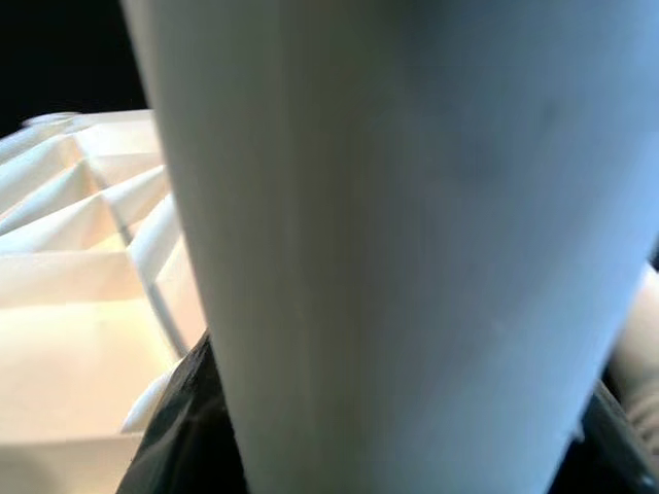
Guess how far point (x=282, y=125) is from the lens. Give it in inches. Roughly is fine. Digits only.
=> 2
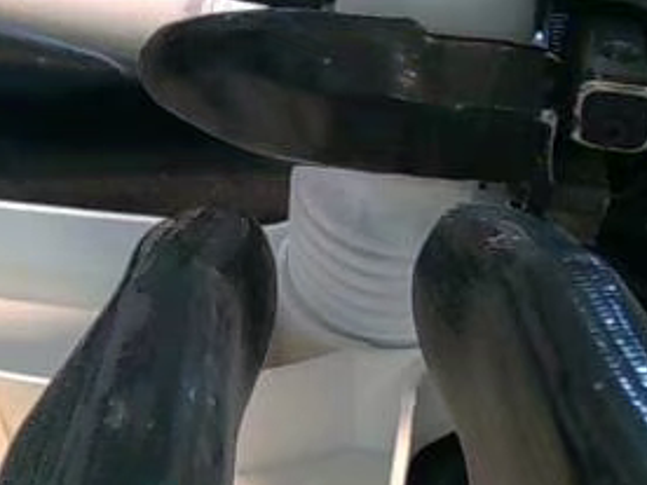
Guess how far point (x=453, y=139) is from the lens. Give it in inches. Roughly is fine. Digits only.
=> 6
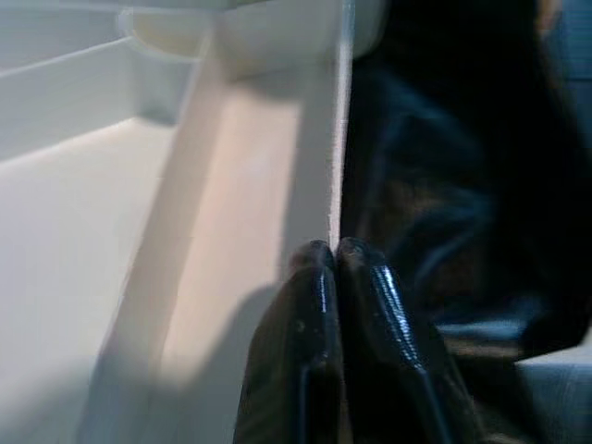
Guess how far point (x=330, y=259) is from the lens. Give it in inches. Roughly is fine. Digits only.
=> 3
